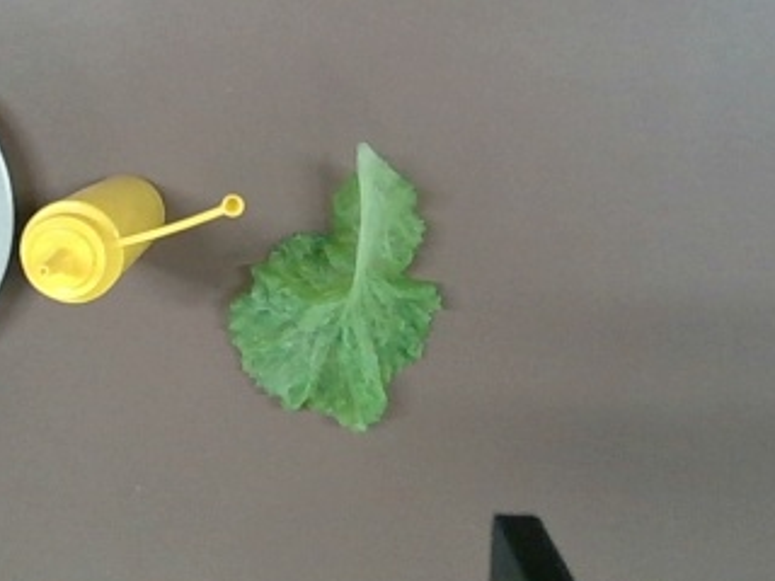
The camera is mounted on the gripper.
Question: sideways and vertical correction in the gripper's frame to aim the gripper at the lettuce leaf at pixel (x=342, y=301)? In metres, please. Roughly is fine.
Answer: Aligning the claw with the lettuce leaf at pixel (x=342, y=301) in the tool frame takes 0.05 metres right and 0.05 metres down.

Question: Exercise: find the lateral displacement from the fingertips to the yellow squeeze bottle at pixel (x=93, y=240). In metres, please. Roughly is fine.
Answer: For the yellow squeeze bottle at pixel (x=93, y=240): 0.07 metres left.

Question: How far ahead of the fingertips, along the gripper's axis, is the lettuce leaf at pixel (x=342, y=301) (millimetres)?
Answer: Close to 375 millimetres.

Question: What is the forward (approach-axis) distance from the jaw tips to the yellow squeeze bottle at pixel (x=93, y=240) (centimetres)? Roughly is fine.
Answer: 25 centimetres or so.

